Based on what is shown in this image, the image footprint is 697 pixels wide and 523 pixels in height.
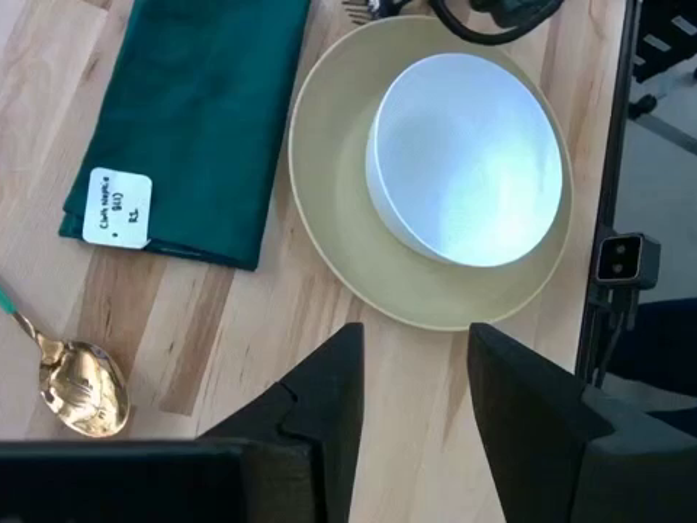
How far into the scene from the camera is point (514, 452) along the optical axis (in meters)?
0.078

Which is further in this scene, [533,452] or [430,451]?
[430,451]

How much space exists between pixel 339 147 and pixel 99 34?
0.179 metres

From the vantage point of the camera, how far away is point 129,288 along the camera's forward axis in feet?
1.042

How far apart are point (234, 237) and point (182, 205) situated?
40 millimetres

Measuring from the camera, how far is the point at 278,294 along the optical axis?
34.7cm

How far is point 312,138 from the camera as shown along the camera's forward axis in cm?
34.7

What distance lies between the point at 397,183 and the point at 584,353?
0.789 feet

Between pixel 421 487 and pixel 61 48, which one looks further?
pixel 421 487

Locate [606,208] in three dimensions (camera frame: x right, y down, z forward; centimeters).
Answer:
(26.3, -5.4, 46.0)

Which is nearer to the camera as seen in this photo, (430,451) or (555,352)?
(430,451)

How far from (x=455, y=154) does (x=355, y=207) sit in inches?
4.08

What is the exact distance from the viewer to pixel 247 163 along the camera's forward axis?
34.2 centimetres

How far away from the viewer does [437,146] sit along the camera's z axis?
39.1cm

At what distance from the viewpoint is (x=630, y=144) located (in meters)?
1.674

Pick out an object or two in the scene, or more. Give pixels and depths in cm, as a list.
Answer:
- spoon [80, 390]: 28.8 cm

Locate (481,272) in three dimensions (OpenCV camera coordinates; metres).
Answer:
(0.111, 0.009, 0.386)

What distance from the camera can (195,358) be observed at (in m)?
0.325
